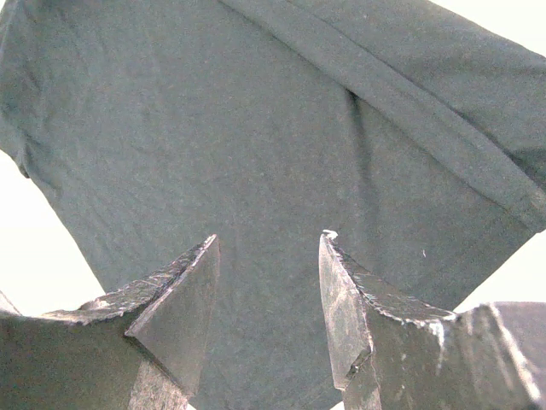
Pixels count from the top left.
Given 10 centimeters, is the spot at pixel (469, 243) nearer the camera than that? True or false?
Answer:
False.
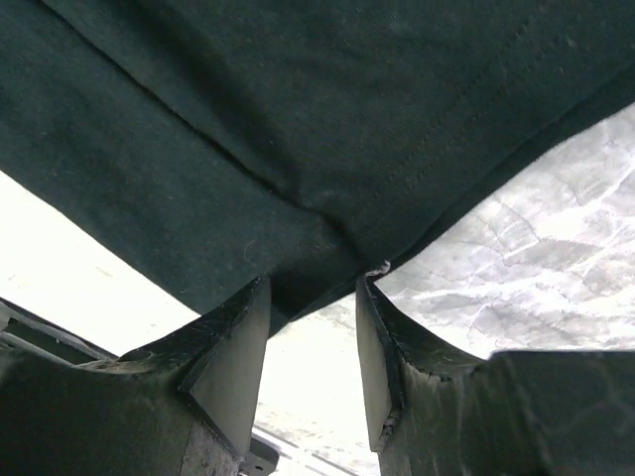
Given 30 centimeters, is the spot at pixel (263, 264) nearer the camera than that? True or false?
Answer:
True.
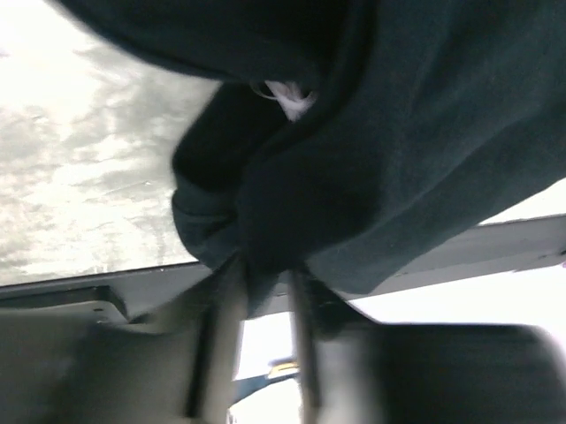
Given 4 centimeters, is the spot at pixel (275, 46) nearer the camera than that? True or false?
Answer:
False.
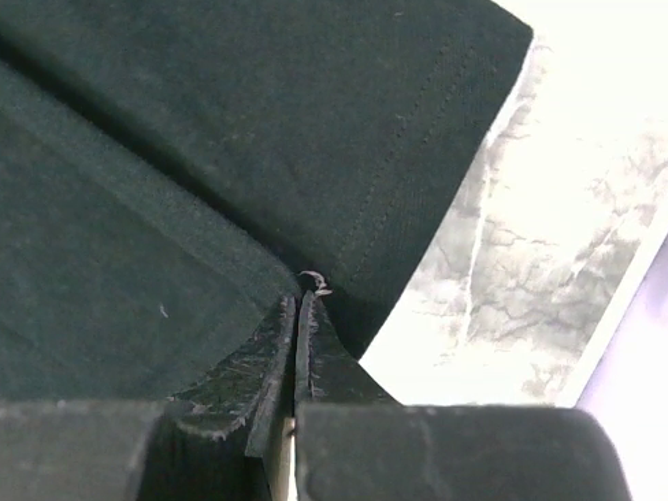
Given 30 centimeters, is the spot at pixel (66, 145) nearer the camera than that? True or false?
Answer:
True.
